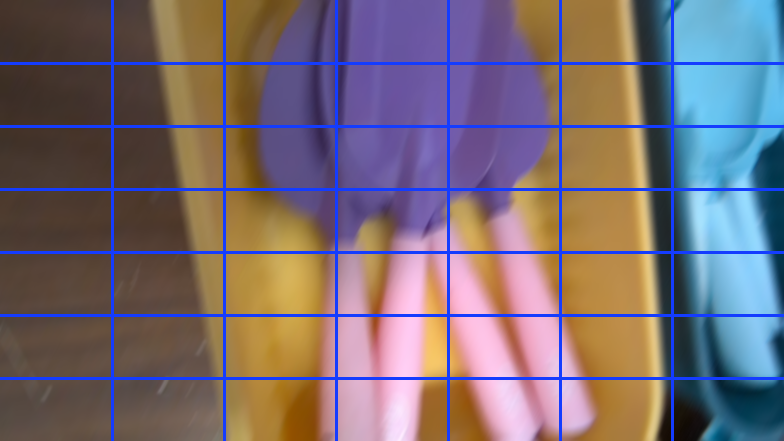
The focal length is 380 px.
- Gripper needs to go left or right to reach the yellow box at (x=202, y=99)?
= left
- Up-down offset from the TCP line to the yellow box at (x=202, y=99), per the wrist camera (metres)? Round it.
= 0.07 up
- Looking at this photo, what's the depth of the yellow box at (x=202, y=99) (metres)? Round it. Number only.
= 0.12
